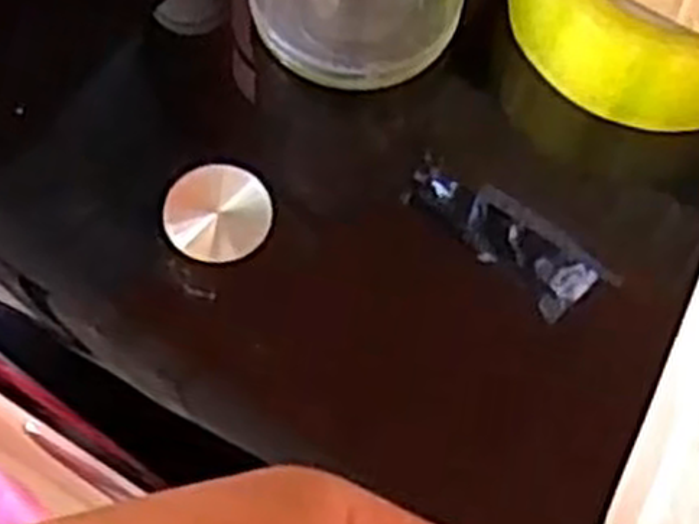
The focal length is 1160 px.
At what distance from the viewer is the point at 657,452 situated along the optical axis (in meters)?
0.342

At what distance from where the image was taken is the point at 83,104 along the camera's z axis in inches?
34.11

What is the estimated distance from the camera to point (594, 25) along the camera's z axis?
36.8 cm

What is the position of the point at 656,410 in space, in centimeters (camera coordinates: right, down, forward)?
(9.2, 4.4, 34.9)

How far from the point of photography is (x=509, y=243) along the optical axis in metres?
0.542

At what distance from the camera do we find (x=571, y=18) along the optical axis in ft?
1.223

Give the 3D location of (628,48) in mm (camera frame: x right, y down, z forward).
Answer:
(90, -69, 367)

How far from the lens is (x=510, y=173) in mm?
491

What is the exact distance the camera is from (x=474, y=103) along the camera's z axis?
0.474 m

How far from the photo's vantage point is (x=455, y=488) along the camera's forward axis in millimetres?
715

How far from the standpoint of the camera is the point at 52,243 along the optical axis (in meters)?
0.894
